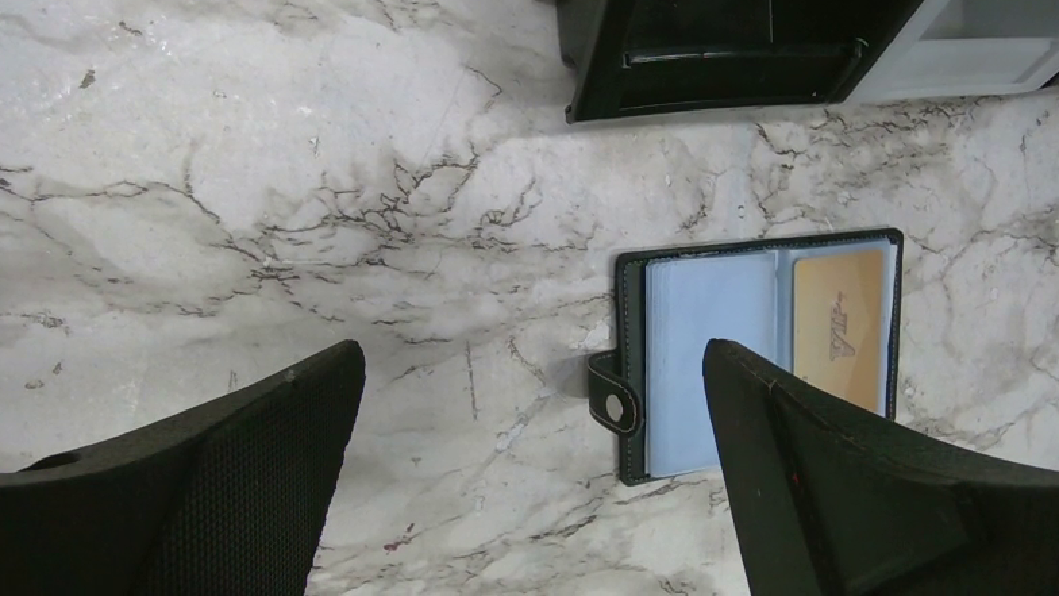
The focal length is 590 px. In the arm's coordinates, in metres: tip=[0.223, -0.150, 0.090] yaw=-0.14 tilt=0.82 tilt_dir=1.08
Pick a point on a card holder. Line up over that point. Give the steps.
Card holder: pixel (642, 261)
Going straight down, the gripper lands at: (466, 304)
Error right in the image: about 0.072 m
Error up in the image: about 0.014 m
Image right, in the arm's axes = (cos(yaw), sin(yaw)) = (cos(-0.14), sin(-0.14)) = (0.990, -0.140)
Image up, in the arm's axes = (-sin(yaw), cos(yaw)) = (0.140, 0.990)
Move = error right * image right + error up * image up = 0.072 * (0.990, -0.140) + 0.014 * (0.140, 0.990) = (0.073, 0.004) m
New position = tip + move = (0.223, -0.150) + (0.073, 0.004) = (0.296, -0.146) m
Distance to move = sqrt(0.073^2 + 0.004^2) = 0.073 m
Lined up before the move (within 0.02 m)? 0.073 >= 0.02, so no
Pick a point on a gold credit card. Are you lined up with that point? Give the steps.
Gold credit card: pixel (836, 353)
Going straight down, the gripper lands at: (466, 304)
Error right in the image: about 0.175 m
Error up in the image: about -0.032 m
Image right, in the arm's axes = (cos(yaw), sin(yaw)) = (cos(-0.14), sin(-0.14)) = (0.990, -0.140)
Image up, in the arm's axes = (-sin(yaw), cos(yaw)) = (0.140, 0.990)
Move = error right * image right + error up * image up = 0.175 * (0.990, -0.140) + (-0.032) * (0.140, 0.990) = (0.169, -0.056) m
New position = tip + move = (0.223, -0.150) + (0.169, -0.056) = (0.392, -0.206) m
Distance to move = sqrt(0.169^2 + (-0.056)^2) = 0.178 m
Lined up (within 0.02 m)? 0.178 >= 0.02, so no
